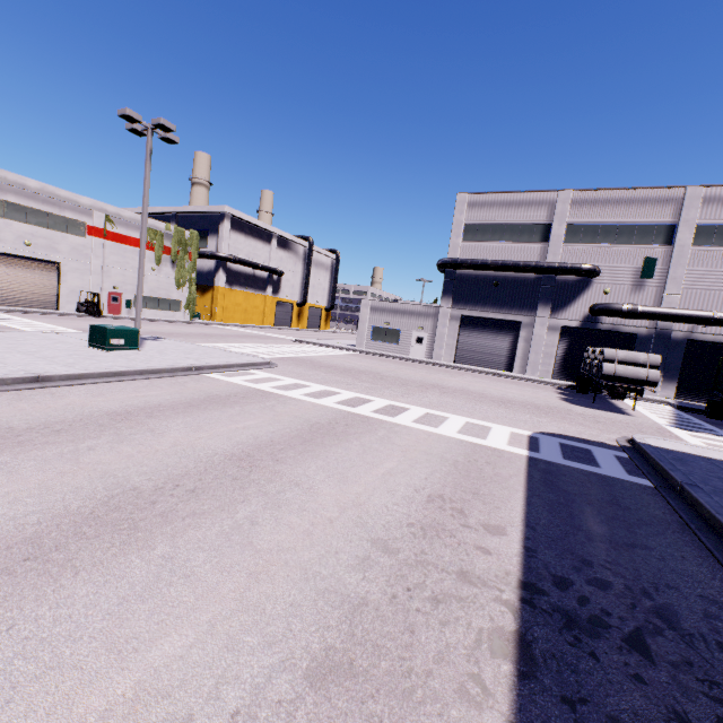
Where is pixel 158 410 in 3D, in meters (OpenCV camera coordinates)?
(-5.09, 1.23, 9.08)

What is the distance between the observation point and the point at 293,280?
65312 millimetres

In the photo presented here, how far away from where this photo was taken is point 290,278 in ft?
212

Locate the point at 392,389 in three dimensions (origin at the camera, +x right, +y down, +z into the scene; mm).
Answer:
(1430, 1274, 16641)

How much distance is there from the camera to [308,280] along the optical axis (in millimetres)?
66188

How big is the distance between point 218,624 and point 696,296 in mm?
34094

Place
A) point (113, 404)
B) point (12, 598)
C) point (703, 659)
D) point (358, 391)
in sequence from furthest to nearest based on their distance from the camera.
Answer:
point (358, 391), point (113, 404), point (703, 659), point (12, 598)

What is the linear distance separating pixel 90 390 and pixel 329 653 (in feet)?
33.5

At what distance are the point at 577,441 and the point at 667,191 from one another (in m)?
25.5

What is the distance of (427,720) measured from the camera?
268cm

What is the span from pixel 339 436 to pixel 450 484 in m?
3.02

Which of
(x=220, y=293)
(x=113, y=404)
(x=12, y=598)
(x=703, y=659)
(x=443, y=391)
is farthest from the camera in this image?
(x=220, y=293)

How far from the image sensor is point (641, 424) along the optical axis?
16016 millimetres

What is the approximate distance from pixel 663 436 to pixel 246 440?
15.5 m

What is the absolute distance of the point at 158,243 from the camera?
4141cm

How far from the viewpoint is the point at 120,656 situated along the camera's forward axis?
2846mm

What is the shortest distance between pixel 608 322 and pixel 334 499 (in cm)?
2978

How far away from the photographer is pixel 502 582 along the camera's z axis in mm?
4312

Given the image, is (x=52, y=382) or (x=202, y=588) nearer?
(x=202, y=588)

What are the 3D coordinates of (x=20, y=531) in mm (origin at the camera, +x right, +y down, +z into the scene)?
(-3868, 1931, 4105)

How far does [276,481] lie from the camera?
20.0 feet

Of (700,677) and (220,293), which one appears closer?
(700,677)

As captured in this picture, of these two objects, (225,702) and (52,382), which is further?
(52,382)
